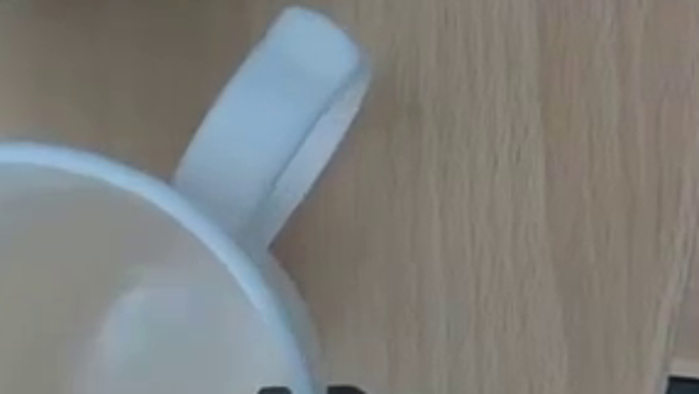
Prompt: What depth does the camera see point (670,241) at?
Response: ~17.3 cm.

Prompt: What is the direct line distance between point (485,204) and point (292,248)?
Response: ~4.5 cm.

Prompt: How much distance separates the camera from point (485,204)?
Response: ~17.9 cm.

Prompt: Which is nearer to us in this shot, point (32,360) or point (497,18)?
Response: Point (32,360).

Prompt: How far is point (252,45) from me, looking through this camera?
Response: ~17.7 cm.

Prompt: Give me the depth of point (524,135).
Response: ~17.3 cm.

